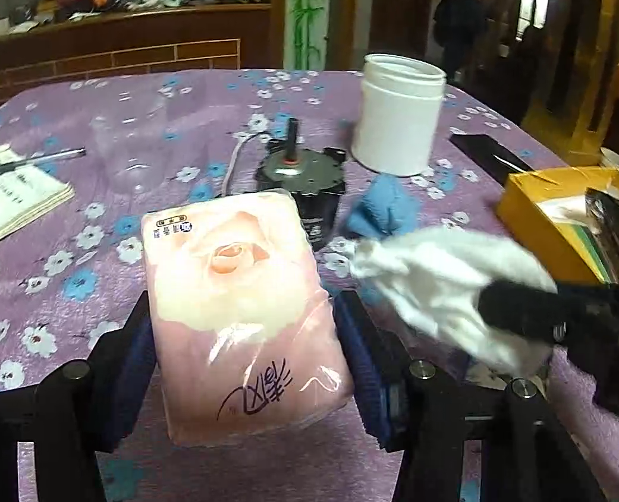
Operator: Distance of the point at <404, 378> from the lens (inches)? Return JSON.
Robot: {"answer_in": 3.2}
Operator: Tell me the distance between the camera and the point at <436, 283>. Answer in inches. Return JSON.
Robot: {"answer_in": 5.3}
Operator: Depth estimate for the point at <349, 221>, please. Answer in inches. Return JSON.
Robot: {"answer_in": 10.2}
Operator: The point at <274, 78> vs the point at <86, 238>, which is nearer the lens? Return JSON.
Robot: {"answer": "point at <86, 238>"}
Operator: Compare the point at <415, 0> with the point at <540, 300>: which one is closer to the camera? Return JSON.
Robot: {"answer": "point at <540, 300>"}
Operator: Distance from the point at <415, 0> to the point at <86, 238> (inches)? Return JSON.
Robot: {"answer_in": 207.9}
